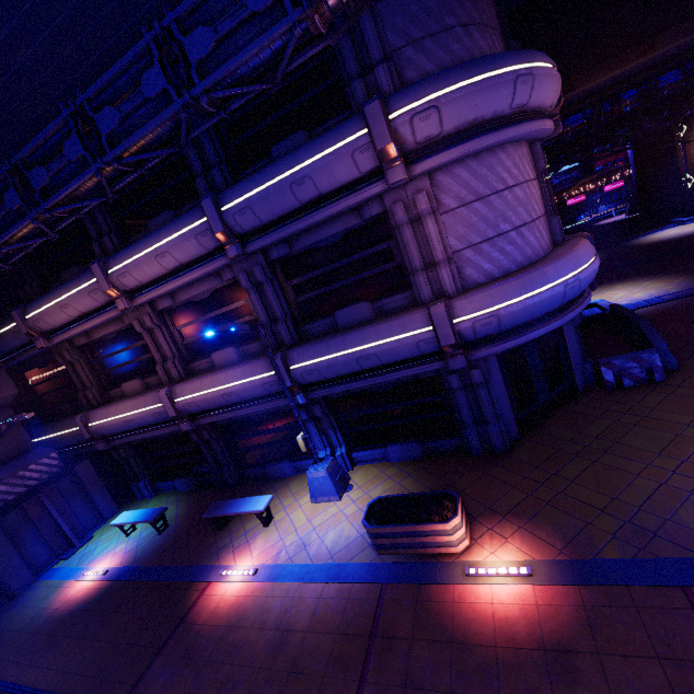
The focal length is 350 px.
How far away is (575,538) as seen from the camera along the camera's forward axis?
6.77 metres

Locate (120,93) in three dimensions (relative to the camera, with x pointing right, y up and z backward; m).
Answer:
(-4.39, 4.92, -6.80)

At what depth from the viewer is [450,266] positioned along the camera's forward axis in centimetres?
879

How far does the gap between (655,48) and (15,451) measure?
90.6ft

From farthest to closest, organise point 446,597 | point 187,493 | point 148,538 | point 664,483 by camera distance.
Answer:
point 187,493, point 148,538, point 664,483, point 446,597

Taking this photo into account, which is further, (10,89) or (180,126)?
(10,89)

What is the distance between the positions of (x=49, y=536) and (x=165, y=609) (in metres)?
8.01

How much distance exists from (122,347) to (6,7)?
10.3m

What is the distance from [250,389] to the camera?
36.2 ft

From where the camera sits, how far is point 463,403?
9906 millimetres

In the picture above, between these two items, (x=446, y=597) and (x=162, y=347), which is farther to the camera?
(x=162, y=347)

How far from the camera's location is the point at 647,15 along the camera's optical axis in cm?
1189

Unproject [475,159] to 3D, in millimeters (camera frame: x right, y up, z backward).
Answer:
(3099, 4524, -8436)

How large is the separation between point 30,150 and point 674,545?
1479 cm

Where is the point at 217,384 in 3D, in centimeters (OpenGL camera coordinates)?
(-423, -123, -1143)

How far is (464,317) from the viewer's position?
840cm

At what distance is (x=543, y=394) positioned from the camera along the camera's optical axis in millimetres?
10664

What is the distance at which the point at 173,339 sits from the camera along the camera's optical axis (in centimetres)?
1278

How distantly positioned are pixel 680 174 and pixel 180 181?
39738 millimetres

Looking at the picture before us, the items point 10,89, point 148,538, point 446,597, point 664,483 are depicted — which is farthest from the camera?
point 148,538

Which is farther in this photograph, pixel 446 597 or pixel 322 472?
pixel 322 472

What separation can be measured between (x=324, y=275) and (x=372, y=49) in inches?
211

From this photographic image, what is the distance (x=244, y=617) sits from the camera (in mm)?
7853
